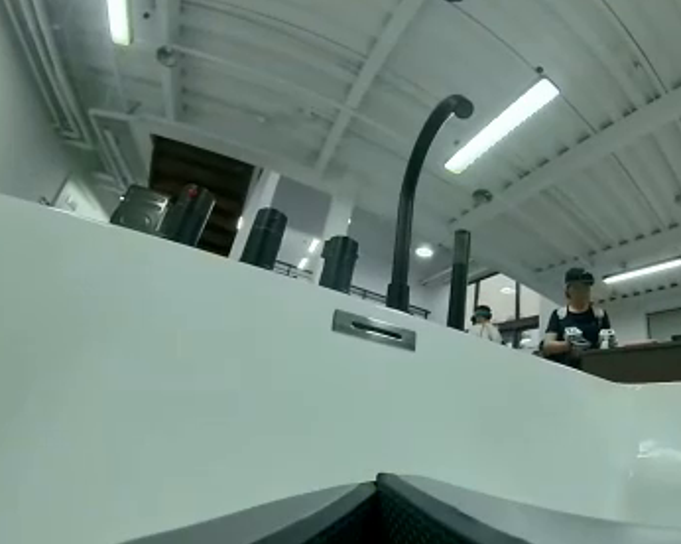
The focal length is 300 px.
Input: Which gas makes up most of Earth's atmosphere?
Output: Nitrogen
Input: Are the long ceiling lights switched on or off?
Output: The long ceiling lights are switched on.
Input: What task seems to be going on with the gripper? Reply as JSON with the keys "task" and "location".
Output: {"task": "working inside a sink, perhaps cleaning it or handling something in it", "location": "sink basin"}
Input: Is the black spout at <404, 227> more than 4 feet from where the picture was taken?
Output: No.
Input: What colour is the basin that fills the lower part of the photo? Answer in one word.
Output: White
Input: Which one is farther, camera-wise: the surface at <239, 336> or the surface at <644, 312>?
Output: surface at <644, 312>
